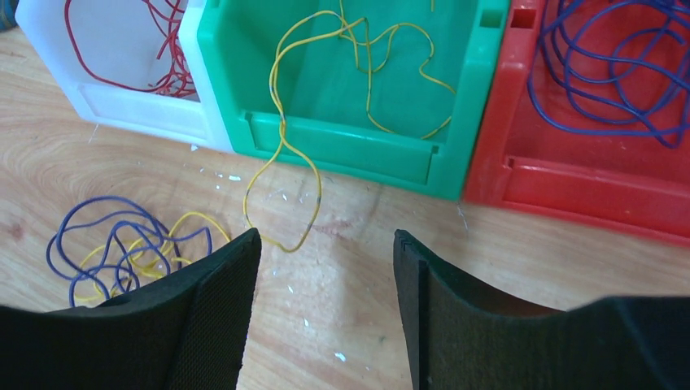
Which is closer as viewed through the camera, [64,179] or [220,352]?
[220,352]

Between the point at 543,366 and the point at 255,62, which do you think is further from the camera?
the point at 255,62

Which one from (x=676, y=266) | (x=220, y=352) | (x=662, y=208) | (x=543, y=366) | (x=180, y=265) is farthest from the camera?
(x=180, y=265)

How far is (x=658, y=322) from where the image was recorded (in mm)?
32

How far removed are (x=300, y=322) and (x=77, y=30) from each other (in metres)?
0.216

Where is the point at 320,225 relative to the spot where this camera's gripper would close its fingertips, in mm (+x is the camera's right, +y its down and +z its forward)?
(-6, -1, 57)

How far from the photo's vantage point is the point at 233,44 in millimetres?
156

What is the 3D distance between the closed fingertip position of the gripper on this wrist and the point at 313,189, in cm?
6.6

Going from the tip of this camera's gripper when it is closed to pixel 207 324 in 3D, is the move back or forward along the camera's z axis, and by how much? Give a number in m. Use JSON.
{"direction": "back", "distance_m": 0.063}

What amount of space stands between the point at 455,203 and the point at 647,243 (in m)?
0.087

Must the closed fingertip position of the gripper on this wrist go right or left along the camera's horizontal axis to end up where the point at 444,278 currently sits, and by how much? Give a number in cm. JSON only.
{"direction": "right", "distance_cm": 3.3}

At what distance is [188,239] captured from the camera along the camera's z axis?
0.229m

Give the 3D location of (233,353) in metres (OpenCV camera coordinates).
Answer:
(-0.034, 0.050, 0.109)

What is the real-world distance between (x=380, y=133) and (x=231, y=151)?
87 millimetres

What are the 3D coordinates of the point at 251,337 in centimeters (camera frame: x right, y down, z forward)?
(-5.4, 8.6, 20.8)

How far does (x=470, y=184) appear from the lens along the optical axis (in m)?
0.148

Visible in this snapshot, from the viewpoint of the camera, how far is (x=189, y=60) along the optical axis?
0.523 feet

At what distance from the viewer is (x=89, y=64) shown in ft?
0.705

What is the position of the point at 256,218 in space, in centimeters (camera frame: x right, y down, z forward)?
(-5.3, 1.6, 21.8)

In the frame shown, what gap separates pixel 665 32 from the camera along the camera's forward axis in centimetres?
15.5

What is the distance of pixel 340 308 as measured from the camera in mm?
196

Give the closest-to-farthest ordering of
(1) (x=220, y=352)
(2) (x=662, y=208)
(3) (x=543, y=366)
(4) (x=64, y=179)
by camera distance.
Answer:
(3) (x=543, y=366) < (1) (x=220, y=352) < (2) (x=662, y=208) < (4) (x=64, y=179)

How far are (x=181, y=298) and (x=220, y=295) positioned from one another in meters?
0.022

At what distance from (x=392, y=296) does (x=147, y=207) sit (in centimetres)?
17.7

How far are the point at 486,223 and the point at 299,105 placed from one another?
5.04 inches

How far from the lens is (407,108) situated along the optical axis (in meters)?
0.198

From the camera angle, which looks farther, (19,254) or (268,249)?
(19,254)
